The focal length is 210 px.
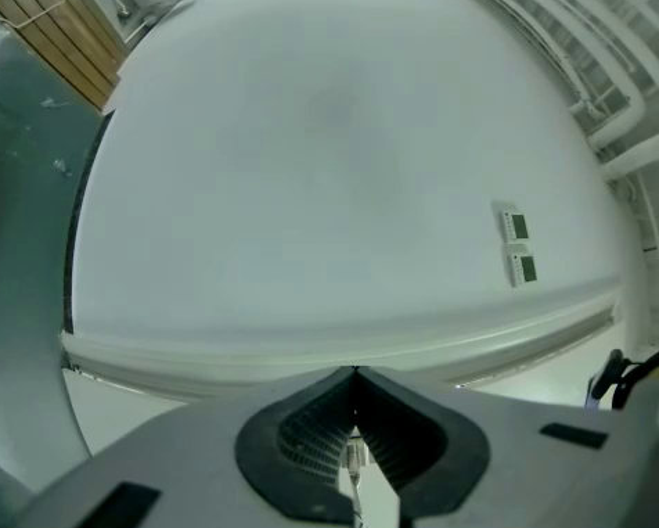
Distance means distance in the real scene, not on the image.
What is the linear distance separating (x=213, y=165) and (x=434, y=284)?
0.63 meters

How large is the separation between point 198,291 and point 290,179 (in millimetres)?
340

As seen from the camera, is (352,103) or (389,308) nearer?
(389,308)

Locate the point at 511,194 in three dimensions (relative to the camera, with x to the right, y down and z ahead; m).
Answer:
(0.525, -0.203, 0.456)

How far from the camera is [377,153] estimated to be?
48.5 centimetres

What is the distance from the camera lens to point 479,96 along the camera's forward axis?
517 mm

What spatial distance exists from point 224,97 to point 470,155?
0.78 metres

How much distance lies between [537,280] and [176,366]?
953 mm

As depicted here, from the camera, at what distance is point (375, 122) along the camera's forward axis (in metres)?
0.50

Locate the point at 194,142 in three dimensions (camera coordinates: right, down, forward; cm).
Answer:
(-40.5, -35.3, 51.3)

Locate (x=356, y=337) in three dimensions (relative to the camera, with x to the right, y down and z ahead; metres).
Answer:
(0.054, 0.153, 0.417)

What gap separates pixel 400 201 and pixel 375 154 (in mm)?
144

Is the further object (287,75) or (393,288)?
(287,75)

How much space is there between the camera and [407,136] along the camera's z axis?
1.613 ft

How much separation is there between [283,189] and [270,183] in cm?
3.6

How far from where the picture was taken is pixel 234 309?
0.44m

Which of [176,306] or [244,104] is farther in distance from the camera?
[244,104]

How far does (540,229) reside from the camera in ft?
1.43

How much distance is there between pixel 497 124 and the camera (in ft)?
1.63

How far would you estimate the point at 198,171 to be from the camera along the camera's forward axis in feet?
1.63

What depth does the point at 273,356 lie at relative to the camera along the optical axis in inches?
15.95
